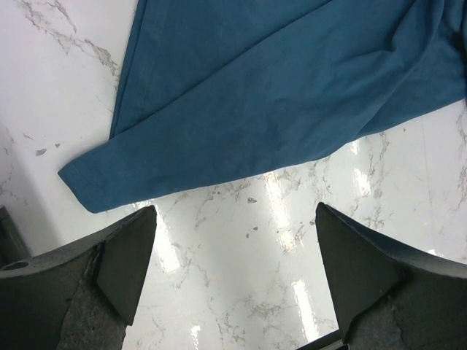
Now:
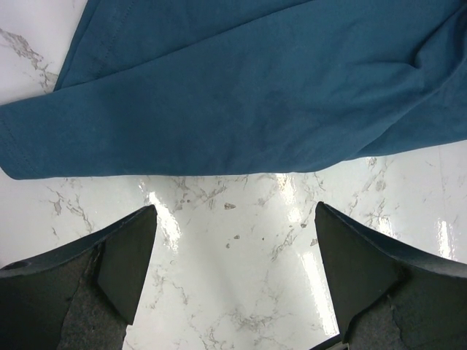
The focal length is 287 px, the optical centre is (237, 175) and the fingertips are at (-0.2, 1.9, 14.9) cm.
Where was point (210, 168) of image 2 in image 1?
[240, 173]
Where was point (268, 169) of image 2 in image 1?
[287, 163]
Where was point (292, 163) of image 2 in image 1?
[306, 154]
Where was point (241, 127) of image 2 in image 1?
[257, 135]
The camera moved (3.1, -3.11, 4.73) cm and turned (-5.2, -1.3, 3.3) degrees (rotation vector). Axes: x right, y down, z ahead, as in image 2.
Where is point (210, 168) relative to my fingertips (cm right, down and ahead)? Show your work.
Same point in image 1: (240, 173)
Lens distortion: small
With the camera's turn undone = (240, 173) rotated by (5.2, 1.3, -3.3) degrees = (246, 147)
Shift in x = 246 − 210 = 36 px
Pixels from centre = 246 − 237 = 9 px
Depth = (focal length × move right − pixels from centre × move ahead) ÷ shift = (287 × 3.1 − 9 × 4.73) ÷ 36 = (889.7 − 42.57) ÷ 36 = 847.13 ÷ 36 = 23.5 cm
Right of the camera = (x − centre x) × depth ÷ focal length = (210 − 237) × 23.5 ÷ 287 = -2.2 cm
Down from the camera = (y − centre y) × depth ÷ focal length = (168 − 175) × 23.5 ÷ 287 = -0.6 cm
From the fingertips = (right, down, depth) − fingertips = (-2.2, -0.6, 23.5) − (-0.2, 1.9, 14.9) = (-2.0, -2.5, 8.6) cm
Between the fingers? no
